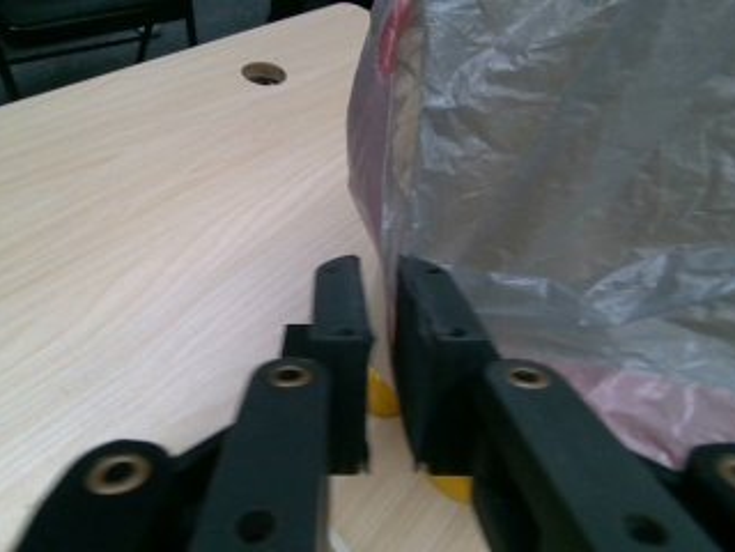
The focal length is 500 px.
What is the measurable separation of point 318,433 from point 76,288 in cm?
32.8

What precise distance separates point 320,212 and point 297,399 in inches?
14.45

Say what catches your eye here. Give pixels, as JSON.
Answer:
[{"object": "bag", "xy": [628, 208]}]

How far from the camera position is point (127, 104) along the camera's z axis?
0.463 metres

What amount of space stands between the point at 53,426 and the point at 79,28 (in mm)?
1000

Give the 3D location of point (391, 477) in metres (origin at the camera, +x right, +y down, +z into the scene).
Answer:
(0.014, 0.119, 0.296)

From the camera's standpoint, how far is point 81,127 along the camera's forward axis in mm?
430

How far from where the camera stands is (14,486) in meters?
0.246

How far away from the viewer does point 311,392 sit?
68mm

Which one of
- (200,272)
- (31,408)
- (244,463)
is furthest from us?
(200,272)

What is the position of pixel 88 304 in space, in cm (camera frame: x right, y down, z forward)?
(-18.7, 1.9, 32.1)

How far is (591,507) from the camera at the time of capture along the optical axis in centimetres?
5.1

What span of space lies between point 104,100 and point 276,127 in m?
0.166

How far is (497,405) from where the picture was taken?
6.9 cm

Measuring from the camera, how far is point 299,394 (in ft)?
0.222

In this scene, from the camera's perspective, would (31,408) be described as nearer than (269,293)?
Yes

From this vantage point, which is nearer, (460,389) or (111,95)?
(460,389)

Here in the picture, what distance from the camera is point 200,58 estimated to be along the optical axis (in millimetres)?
541
